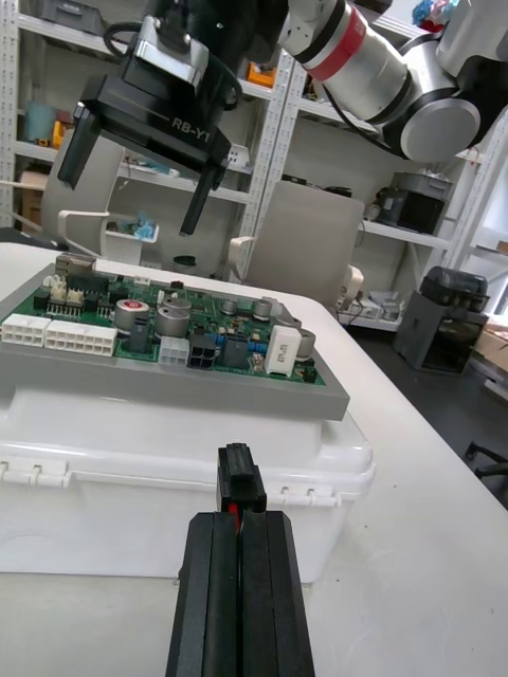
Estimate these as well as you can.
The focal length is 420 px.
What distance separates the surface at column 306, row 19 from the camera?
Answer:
0.374 m.
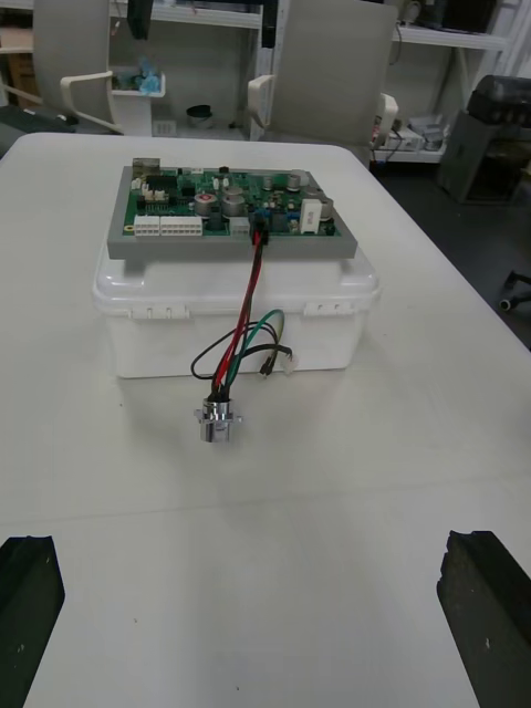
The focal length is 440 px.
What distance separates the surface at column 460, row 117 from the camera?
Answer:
2.568 m.
